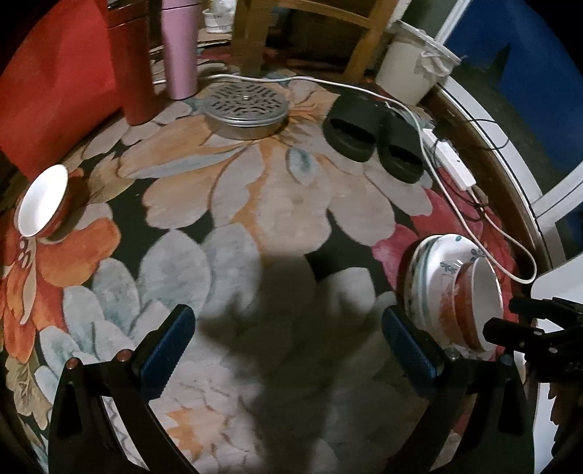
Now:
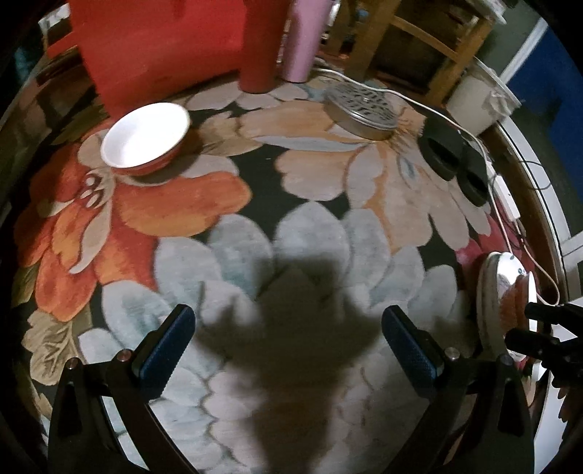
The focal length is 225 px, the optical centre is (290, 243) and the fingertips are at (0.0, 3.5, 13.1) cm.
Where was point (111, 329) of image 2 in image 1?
[49, 365]
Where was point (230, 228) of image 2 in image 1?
[105, 271]
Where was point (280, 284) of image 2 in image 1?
[145, 319]
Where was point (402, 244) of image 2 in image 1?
[281, 255]
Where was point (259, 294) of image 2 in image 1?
[130, 329]
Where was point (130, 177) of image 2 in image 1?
[43, 238]
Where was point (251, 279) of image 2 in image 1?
[123, 316]
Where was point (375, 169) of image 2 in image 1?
[252, 173]
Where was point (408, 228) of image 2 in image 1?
[293, 234]
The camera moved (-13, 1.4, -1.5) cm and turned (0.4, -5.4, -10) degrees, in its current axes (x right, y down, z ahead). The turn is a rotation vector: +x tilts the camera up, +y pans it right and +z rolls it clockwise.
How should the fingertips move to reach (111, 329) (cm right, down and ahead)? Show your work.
Same point in image 1: (49, 365)
Lens distortion: too large to triangulate
Estimated depth ≈ 15.5 cm
Right of the camera ≈ -17.4 cm
Down from the camera ≈ 8.3 cm
From the fingertips = (right, down, depth) - fingertips = (-17.4, 8.3, 15.5) - (0.0, 3.5, 13.1) = (-17.4, 4.8, 2.4) cm
Between the fingers? no
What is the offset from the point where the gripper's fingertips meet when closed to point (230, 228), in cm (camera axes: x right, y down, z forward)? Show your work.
Same point in image 1: (105, 271)
Lens distortion: too large to triangulate
Estimated depth ≈ 22.1 cm
Right of the camera ≈ -6.1 cm
Down from the camera ≈ -1.6 cm
From the fingertips = (right, down, depth) - fingertips = (-6.1, -1.6, 22.1) - (0.0, 3.5, 13.1) = (-6.1, -5.1, 9.0) cm
Between the fingers? no
